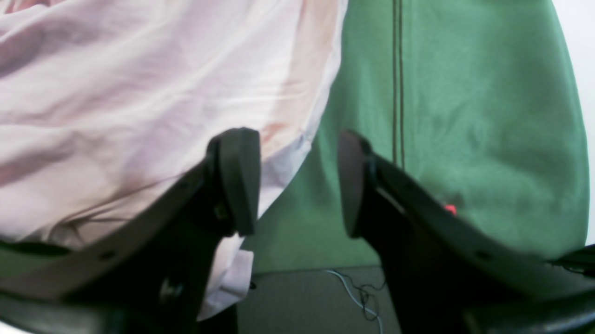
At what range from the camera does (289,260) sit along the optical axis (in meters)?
0.202

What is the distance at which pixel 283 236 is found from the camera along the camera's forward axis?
204 millimetres

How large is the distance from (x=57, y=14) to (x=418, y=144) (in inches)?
12.80

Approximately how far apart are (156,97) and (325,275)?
199 mm

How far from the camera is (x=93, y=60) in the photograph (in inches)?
8.18

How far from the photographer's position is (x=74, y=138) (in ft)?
0.643

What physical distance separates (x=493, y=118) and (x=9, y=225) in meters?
0.399

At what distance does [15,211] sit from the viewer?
18.3 cm

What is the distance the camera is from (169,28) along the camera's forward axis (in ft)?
0.717

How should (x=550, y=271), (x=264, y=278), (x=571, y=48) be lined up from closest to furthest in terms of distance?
(x=550, y=271), (x=264, y=278), (x=571, y=48)

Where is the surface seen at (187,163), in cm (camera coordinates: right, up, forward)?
(-8.8, 0.3, 20.2)

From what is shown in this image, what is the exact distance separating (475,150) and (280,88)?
18.2 centimetres

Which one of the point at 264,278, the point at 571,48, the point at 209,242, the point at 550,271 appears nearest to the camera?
the point at 550,271

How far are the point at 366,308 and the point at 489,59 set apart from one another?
25.4 cm

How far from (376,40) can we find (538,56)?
162 millimetres

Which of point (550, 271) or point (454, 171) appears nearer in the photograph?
point (550, 271)

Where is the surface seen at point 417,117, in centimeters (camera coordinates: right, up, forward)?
(10.6, 4.5, 22.7)

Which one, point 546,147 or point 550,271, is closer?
point 550,271

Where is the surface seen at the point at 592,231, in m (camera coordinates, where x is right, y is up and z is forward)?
(0.264, -0.057, 0.222)

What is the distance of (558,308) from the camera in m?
0.041

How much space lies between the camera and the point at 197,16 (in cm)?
22.3

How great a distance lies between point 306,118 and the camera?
0.680ft

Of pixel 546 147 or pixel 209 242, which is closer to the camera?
pixel 209 242
